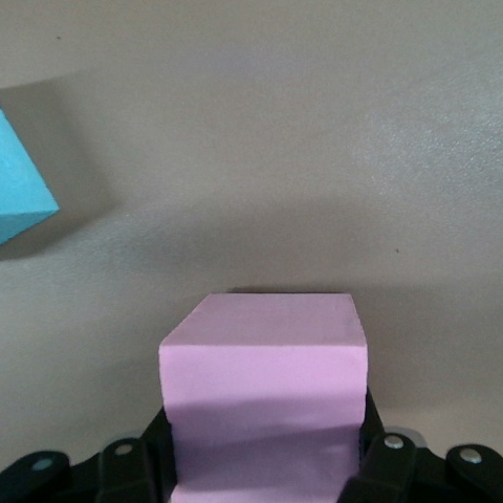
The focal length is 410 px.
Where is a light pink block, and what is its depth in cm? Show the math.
Location: (262, 371)
Opposite edges: (163, 398), (364, 398)
Size in the image = 364 - 163 = 201 px
Actual size: about 5.9 cm
Depth = focal length * actual size / size in the image = 410 * 5.9 / 201 = 12.0 cm
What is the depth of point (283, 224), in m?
0.181
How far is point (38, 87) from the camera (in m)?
0.180
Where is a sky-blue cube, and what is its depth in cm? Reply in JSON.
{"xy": [6, 198], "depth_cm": 15.9}
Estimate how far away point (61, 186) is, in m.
0.186
